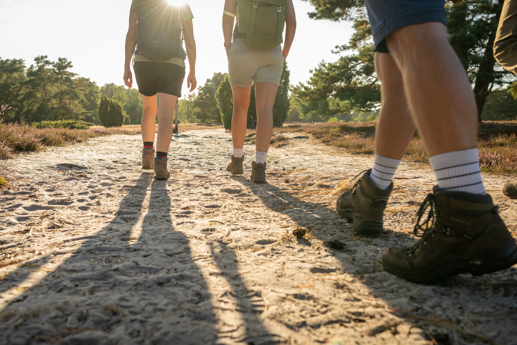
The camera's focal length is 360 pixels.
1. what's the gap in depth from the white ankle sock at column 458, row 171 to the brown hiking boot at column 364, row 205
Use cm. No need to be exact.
15
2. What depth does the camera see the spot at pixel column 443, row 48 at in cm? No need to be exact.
71
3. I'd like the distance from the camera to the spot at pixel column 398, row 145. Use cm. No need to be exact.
83
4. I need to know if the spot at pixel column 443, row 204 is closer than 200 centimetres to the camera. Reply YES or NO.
YES
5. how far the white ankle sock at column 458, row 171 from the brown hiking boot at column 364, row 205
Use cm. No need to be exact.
22
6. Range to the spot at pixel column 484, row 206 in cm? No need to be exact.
68
